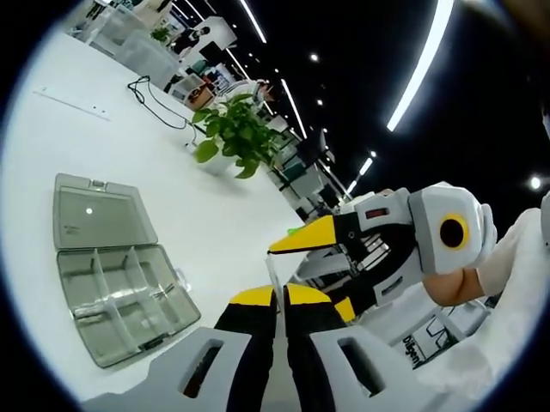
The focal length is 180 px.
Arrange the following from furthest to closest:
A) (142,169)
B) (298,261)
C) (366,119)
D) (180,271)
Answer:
(366,119) → (298,261) → (142,169) → (180,271)

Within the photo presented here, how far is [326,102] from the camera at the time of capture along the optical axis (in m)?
3.983

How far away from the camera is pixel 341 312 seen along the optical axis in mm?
108

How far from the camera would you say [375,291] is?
0.374ft

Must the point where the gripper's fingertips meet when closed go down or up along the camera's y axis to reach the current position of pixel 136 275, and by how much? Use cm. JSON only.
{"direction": "down", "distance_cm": 3.9}

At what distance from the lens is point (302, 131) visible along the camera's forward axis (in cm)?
558.7

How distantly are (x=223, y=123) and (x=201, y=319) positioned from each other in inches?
22.51

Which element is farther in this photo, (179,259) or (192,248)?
(192,248)

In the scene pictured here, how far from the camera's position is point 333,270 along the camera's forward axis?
118.6 cm

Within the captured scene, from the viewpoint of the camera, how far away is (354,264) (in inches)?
121.72

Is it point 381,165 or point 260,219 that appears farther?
point 381,165

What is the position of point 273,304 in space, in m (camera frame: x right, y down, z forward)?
(-0.003, 0.050, 0.081)

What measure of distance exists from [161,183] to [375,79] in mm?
3371

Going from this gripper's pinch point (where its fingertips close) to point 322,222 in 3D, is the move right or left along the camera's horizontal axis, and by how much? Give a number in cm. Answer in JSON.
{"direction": "right", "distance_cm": 2.6}

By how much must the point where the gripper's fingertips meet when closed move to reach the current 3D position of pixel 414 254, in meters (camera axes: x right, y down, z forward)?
(0.115, -0.015, 0.006)

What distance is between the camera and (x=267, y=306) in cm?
7.7

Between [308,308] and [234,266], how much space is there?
36.0cm

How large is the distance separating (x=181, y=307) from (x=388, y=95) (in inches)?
137.74

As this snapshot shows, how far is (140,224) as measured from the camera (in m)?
0.213

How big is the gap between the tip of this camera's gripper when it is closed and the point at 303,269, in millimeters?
1381

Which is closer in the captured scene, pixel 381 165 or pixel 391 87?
pixel 391 87

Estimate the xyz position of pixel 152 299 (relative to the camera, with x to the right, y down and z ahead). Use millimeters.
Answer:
(-170, 127, 175)

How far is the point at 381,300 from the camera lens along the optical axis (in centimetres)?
11.3

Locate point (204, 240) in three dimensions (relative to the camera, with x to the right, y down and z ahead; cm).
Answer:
(-16.5, 7.9, 37.0)

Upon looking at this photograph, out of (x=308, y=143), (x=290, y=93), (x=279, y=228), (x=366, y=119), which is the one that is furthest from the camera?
(x=290, y=93)

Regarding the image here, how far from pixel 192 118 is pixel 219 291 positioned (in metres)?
0.538

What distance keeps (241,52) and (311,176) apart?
460.5cm
